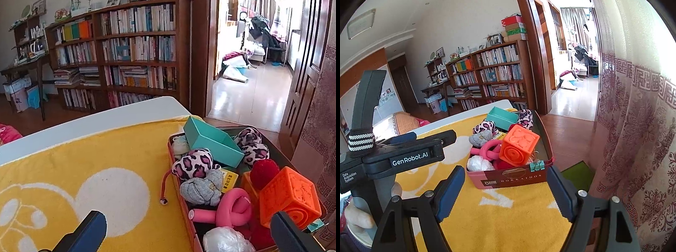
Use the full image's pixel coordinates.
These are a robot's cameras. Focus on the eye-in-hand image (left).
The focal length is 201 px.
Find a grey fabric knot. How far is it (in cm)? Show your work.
Position in the image: (202, 190)
Endpoints: (179, 187), (223, 187)
Size in pixels = 223 − 179 = 44 px
Actual size ≈ 5.1 cm
Depth = focal length × actual size / size in pixels = 201 × 5.1 / 44 = 23.3 cm
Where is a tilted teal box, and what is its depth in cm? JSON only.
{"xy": [211, 143], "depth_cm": 28.8}
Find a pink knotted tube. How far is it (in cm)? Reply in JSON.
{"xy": [233, 212], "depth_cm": 23.0}
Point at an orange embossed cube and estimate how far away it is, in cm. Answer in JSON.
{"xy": [291, 201], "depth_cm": 17.7}
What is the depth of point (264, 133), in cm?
177.1
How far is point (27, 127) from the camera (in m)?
1.851
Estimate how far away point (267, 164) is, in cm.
25.2
